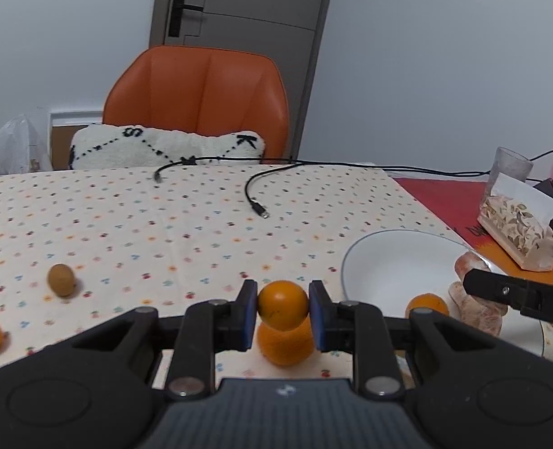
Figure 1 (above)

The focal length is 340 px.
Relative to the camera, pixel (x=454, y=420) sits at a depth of 1.8 inches.
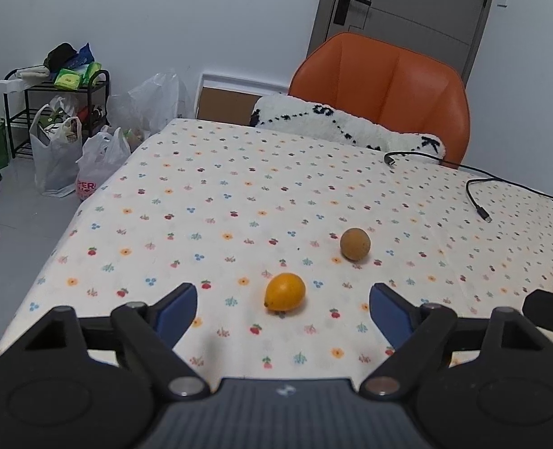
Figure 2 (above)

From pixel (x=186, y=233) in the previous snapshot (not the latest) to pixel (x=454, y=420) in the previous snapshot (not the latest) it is 12.8 inches.
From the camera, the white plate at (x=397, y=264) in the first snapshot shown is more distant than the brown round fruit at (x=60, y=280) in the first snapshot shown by 3.9 inches.
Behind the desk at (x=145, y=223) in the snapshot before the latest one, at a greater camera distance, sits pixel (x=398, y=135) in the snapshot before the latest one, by 33.2 inches.
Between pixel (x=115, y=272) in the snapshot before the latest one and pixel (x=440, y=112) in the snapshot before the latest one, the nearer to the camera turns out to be pixel (x=115, y=272) in the snapshot before the latest one.
